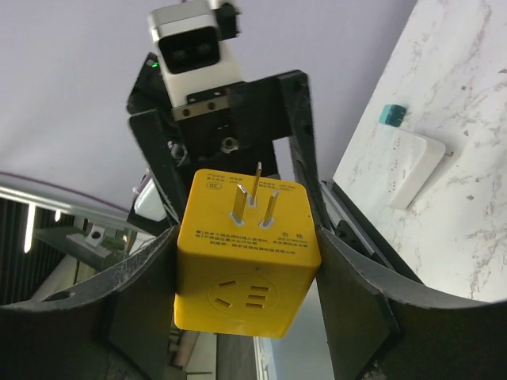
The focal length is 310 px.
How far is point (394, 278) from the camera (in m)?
0.09
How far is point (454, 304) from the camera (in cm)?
5.8
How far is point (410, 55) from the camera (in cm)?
65.6
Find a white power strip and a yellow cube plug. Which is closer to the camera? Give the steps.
White power strip: pixel (416, 153), depth ≈ 48.3 cm
Yellow cube plug: pixel (249, 256), depth ≈ 12.2 cm
Compare the depths: 12.2 < 48.3
Closer to the camera: yellow cube plug
